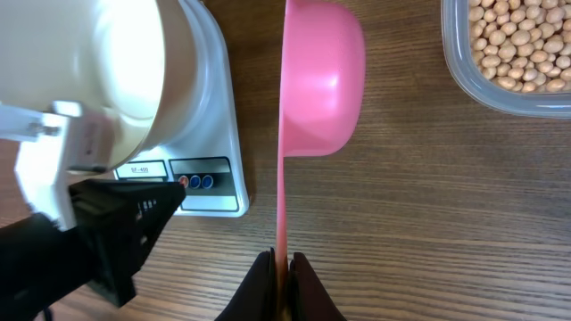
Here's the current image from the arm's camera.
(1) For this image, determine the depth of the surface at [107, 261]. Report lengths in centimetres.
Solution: The distance from the camera to the surface at [107, 261] is 17.5 centimetres.
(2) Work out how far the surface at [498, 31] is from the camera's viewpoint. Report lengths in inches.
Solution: The surface at [498, 31] appears at a camera distance of 5.7 inches.
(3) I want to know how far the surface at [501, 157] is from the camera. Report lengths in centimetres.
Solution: The surface at [501, 157] lies at roughly 21.0 centimetres from the camera.
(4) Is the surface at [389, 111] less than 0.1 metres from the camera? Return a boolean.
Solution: False
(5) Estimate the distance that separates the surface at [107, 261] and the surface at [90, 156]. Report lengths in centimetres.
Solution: The estimated distance from the surface at [90, 156] to the surface at [107, 261] is 6.6 centimetres.
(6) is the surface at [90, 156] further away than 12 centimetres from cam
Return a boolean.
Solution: True
